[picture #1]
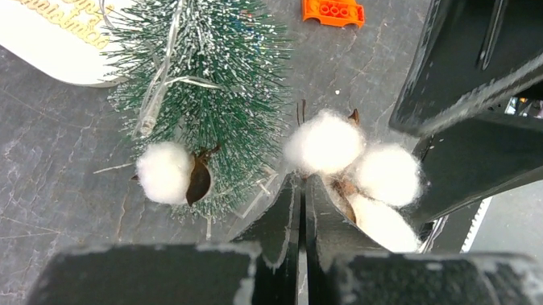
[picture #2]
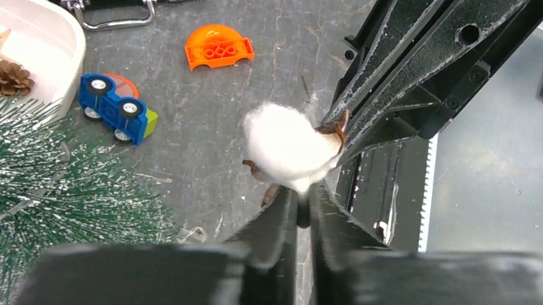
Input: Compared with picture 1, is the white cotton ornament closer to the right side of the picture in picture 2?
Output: yes
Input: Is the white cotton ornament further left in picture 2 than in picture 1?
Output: no
